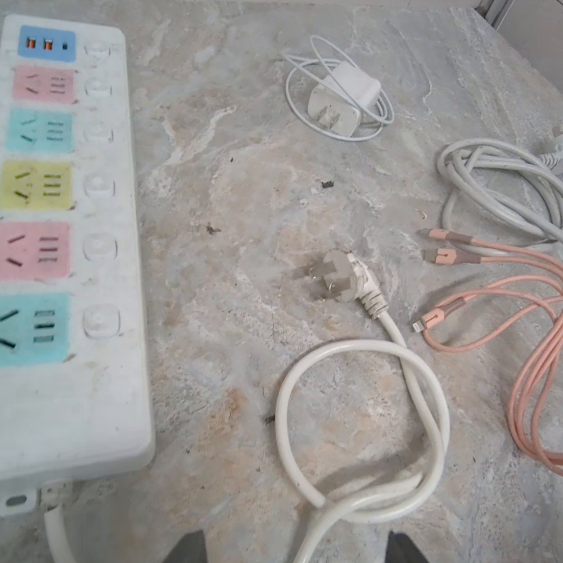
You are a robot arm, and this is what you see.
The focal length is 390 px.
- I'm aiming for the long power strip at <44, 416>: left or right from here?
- Left.
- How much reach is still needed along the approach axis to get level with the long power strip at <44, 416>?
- 6.9 centimeters.
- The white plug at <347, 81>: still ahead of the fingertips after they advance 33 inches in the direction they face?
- Nope.
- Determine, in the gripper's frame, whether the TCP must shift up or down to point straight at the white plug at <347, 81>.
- Up.
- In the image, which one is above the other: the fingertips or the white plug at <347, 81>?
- The white plug at <347, 81>.
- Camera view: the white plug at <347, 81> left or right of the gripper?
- Right.
